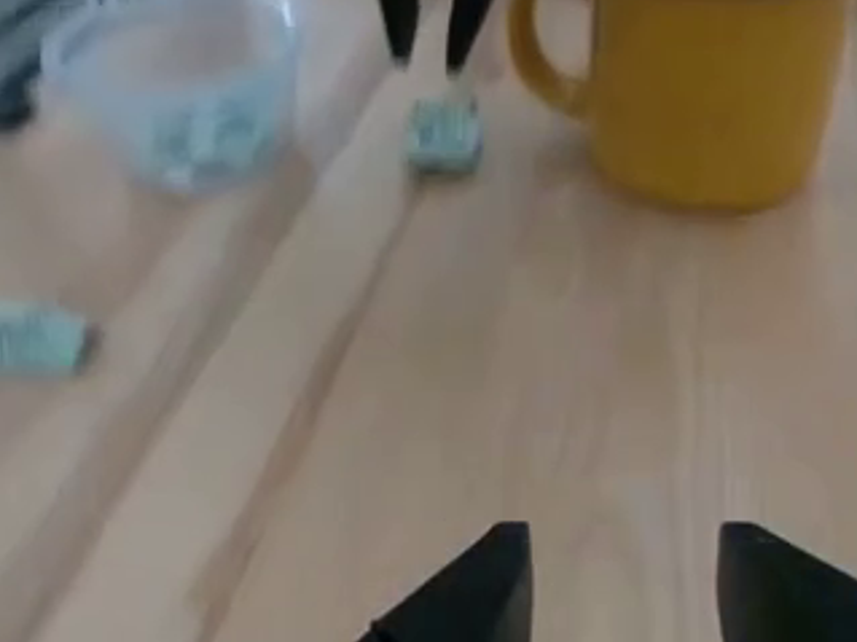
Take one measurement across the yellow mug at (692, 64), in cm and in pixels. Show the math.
Physical span ~ 13.2 cm
Opposite edges: (517, 64), (839, 64)
Apparent span = 839 - 517 = 322 px
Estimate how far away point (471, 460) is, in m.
0.273
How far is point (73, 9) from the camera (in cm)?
51.3
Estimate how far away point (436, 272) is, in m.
0.336
